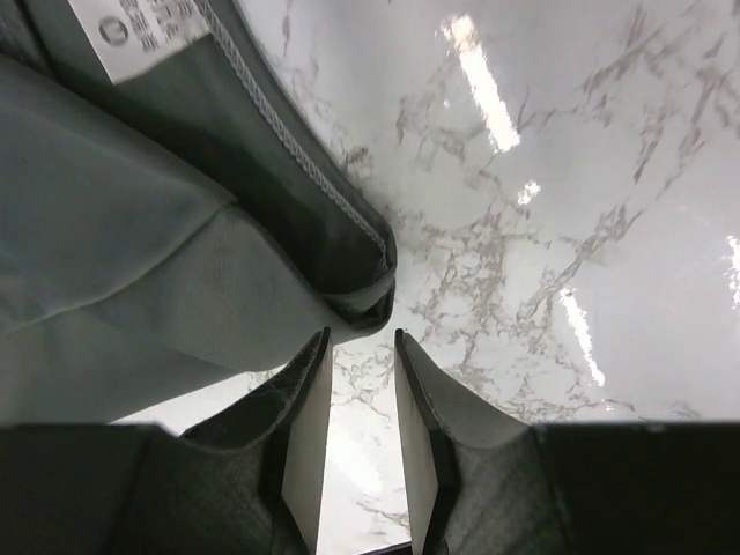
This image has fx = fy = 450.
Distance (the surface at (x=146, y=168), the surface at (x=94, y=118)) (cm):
2
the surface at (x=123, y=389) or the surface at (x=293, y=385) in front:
surface at (x=293, y=385)
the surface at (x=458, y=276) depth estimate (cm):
18
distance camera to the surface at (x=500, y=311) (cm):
19
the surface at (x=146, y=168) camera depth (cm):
14
